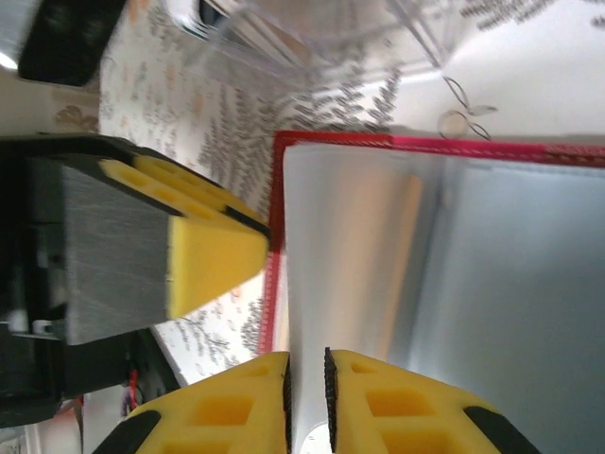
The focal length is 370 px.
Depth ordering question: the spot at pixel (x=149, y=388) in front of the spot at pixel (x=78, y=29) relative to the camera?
Nope.
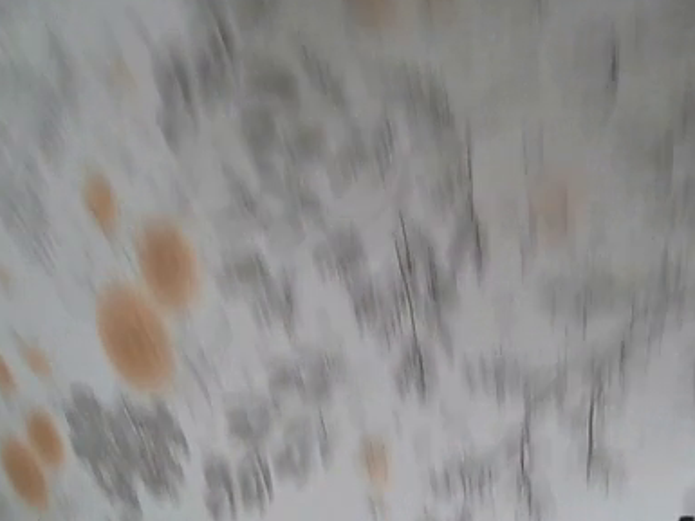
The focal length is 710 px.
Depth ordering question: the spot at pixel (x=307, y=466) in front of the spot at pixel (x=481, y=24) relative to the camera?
Nope.
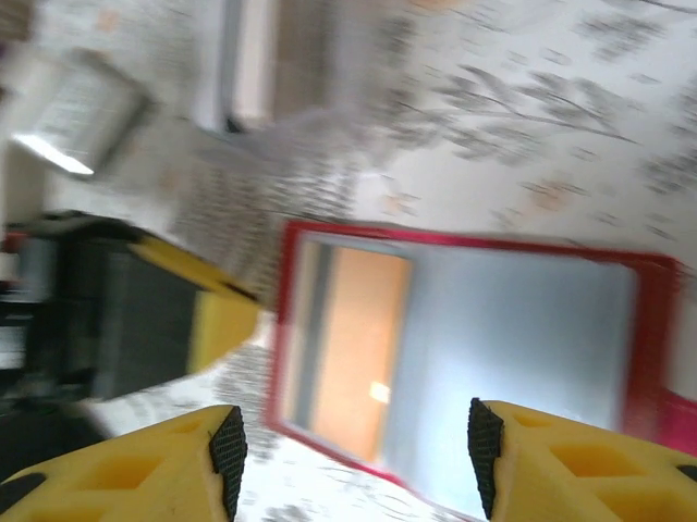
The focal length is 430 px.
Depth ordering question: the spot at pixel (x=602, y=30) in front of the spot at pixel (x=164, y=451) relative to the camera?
Nope.
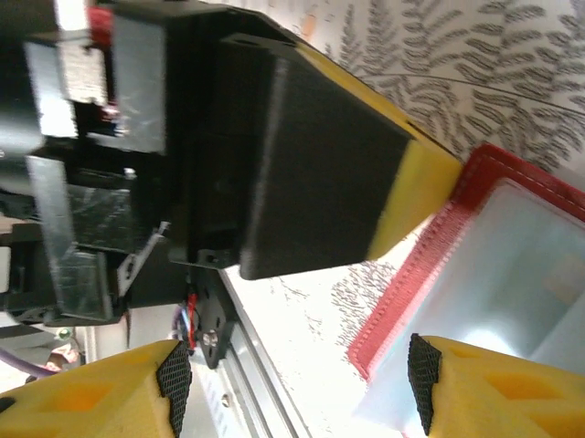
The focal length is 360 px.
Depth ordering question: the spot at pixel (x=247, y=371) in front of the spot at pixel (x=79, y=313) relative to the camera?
Nope.
